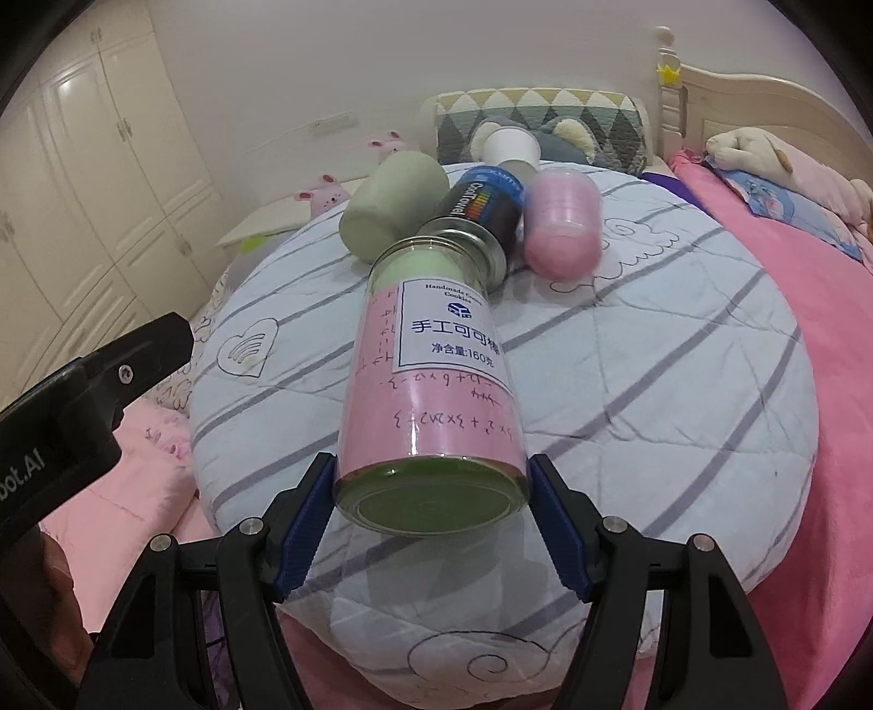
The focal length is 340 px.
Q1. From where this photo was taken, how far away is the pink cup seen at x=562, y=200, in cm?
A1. about 18.9 centimeters

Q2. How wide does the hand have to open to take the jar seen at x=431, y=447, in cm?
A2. about 5.4 centimeters

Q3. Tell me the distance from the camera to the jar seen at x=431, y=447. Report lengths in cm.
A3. about 8.6 centimeters

